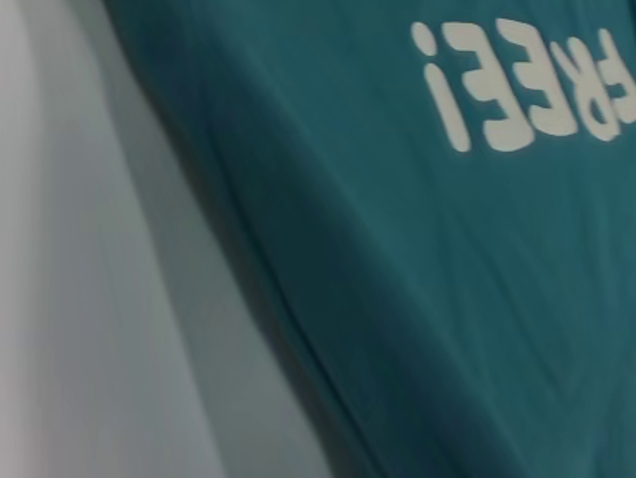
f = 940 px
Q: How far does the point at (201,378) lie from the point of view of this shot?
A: The depth at the point at (201,378) is 22.7 cm.
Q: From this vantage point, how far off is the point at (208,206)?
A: As far as I can tell, the point at (208,206) is 24.7 cm from the camera.
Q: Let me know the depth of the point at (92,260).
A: The distance between the lens and the point at (92,260) is 22.0 cm.
